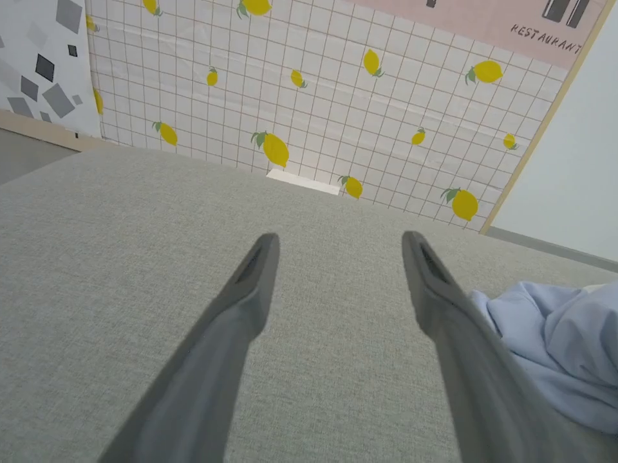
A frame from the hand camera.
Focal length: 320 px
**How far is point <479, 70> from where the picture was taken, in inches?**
28.1

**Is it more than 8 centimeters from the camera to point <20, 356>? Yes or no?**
Yes

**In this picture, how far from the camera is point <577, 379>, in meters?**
0.210

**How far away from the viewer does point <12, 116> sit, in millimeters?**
1037

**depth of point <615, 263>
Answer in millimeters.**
1078

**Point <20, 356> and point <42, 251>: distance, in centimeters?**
9.8

